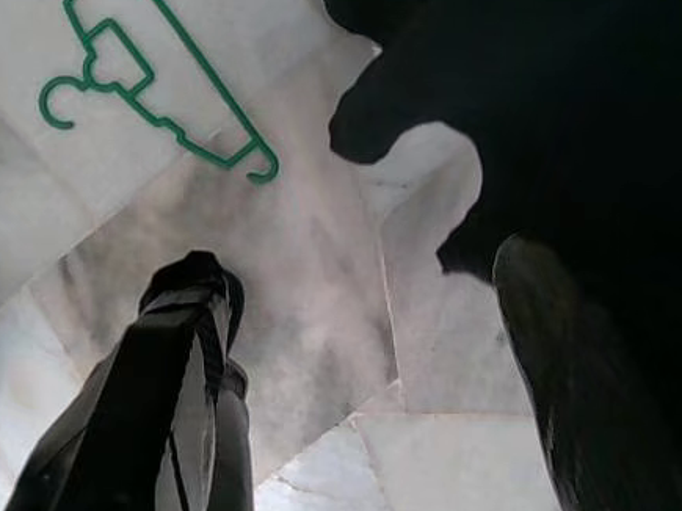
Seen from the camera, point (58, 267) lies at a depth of 24.2 in.
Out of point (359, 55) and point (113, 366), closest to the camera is point (113, 366).
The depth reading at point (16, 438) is 24.5 in.
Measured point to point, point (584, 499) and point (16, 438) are 26.6 in apart.
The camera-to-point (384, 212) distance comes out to 25.2 in.
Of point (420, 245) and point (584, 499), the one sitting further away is point (420, 245).
